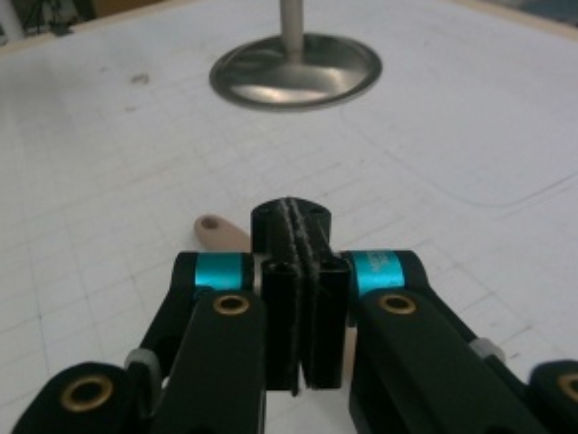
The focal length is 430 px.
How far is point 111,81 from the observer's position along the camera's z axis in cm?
38.5

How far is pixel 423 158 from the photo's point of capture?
0.279 metres

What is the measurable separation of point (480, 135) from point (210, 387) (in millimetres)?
287

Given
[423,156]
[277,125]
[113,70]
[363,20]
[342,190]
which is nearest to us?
[342,190]

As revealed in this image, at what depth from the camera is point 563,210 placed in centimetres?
24.2

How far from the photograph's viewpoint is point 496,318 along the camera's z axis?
0.636ft

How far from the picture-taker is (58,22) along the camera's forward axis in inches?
74.66

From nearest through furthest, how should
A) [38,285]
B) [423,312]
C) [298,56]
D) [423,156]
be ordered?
[423,312] < [38,285] < [423,156] < [298,56]

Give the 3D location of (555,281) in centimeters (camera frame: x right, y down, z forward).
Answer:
(12.0, 2.9, 20.8)

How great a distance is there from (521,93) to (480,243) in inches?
6.51

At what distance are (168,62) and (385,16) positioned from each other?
232 millimetres

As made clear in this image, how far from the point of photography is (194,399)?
5.0 centimetres

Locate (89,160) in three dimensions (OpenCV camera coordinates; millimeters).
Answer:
(-142, -40, 292)

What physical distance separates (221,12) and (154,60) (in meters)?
0.135

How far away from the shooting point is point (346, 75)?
358 millimetres

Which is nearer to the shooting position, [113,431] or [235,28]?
[113,431]

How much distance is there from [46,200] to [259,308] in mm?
249

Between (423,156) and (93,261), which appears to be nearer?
(93,261)

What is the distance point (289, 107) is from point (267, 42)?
4.69 inches

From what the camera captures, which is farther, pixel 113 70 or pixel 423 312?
pixel 113 70

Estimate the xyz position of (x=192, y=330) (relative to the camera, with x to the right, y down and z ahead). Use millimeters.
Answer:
(-14, 17, 62)

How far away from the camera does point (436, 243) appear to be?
0.744 feet

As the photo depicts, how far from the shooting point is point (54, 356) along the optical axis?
0.182 m
